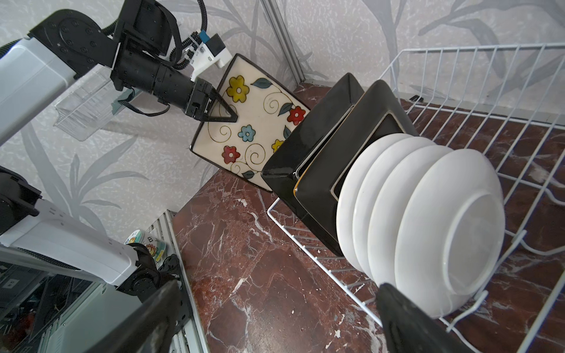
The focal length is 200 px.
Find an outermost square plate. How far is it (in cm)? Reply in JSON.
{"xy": [238, 146], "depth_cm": 44.8}
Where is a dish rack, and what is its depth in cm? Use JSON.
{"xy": [479, 97], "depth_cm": 41.2}
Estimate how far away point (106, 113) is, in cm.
48.2
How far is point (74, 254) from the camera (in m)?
0.34
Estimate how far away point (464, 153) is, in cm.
22.4
